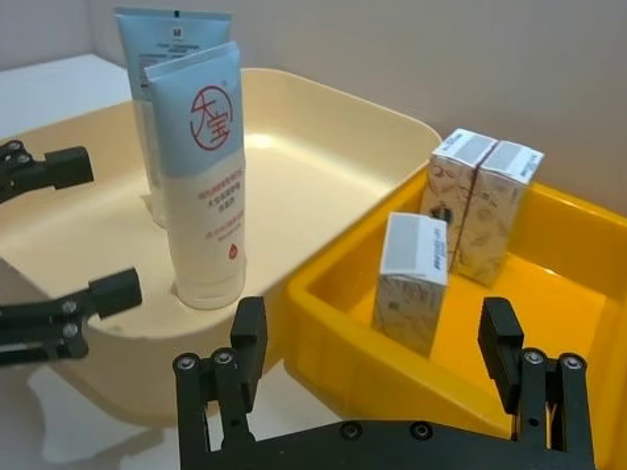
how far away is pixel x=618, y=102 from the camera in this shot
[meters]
Around 0.373 m.

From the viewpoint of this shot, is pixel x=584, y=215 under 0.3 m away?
No.

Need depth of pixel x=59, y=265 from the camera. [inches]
Around 15.7 in.

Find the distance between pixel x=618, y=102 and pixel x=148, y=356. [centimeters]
Around 36.8 cm.

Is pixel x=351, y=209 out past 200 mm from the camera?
Yes.

